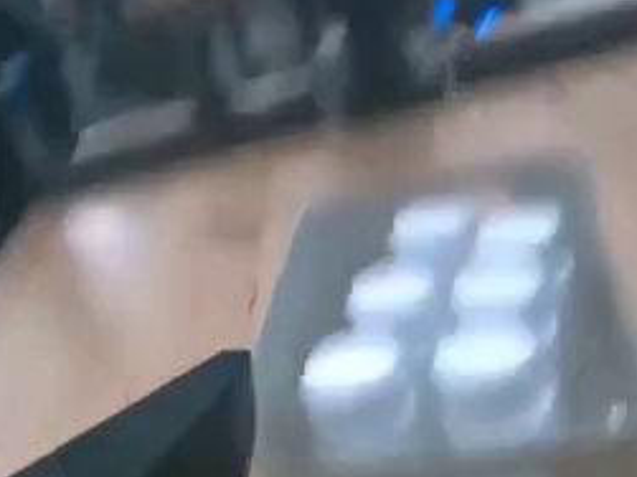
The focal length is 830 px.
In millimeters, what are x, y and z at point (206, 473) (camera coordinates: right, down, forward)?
(-11, 24, 86)

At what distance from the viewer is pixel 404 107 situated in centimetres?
75.7

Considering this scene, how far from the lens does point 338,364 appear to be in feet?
0.958

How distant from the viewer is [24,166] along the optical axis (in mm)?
815

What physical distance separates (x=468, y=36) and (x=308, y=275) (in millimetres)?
475

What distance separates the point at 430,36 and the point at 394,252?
1.272 ft

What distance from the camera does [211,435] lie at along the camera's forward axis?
8.8cm

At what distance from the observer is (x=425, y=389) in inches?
11.31

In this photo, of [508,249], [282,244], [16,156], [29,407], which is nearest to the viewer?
[508,249]

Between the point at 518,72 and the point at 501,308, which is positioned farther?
the point at 518,72

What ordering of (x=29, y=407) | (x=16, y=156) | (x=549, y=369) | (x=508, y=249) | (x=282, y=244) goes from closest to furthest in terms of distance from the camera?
(x=549, y=369)
(x=508, y=249)
(x=29, y=407)
(x=282, y=244)
(x=16, y=156)

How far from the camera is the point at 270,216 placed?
24.55 inches

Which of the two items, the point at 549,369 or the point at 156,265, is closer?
the point at 549,369

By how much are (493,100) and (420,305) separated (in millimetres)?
418

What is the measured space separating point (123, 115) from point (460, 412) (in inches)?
26.33

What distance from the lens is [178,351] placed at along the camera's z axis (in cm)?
49.3

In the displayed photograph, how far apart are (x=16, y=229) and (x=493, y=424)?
595mm

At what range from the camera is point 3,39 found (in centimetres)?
79.2

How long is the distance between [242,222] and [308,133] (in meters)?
0.166

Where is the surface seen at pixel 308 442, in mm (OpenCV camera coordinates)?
(-3, 80, 324)

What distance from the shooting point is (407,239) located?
371 millimetres

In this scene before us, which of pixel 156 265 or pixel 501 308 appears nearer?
pixel 501 308

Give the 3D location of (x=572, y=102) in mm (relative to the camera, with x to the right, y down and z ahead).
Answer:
(203, -108, 644)
